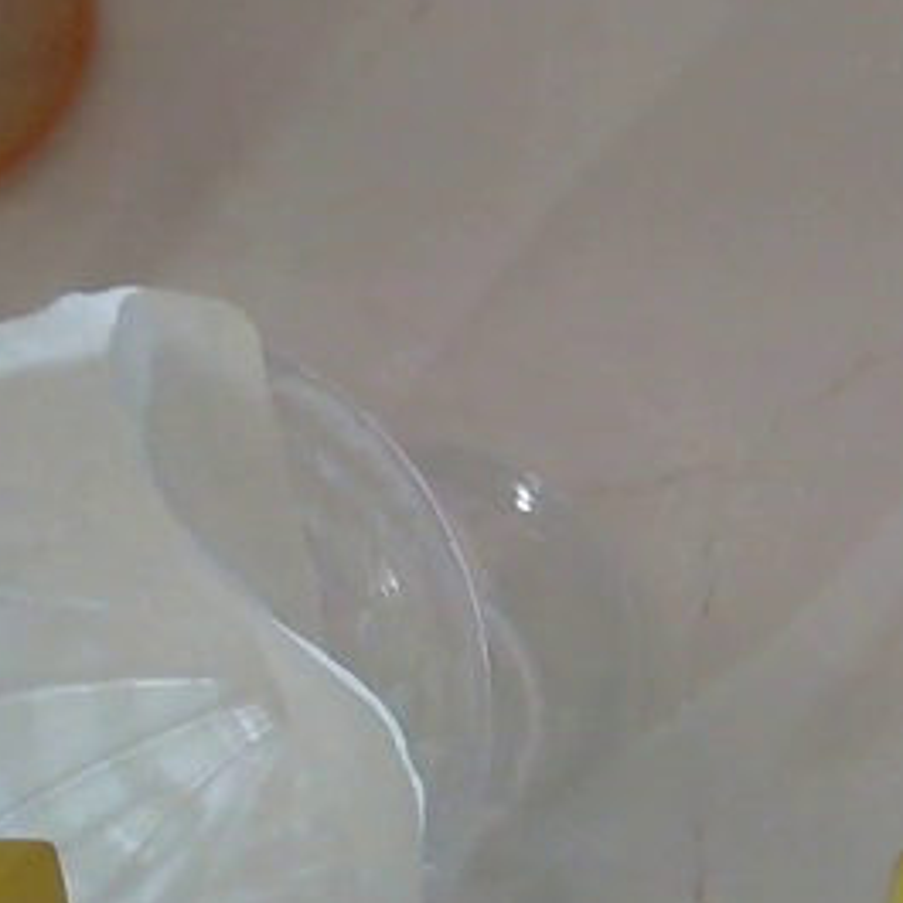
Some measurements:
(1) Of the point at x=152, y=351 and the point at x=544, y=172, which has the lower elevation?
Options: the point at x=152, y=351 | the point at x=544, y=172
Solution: the point at x=544, y=172
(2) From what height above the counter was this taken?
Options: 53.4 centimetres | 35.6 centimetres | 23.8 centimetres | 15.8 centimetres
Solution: 35.6 centimetres
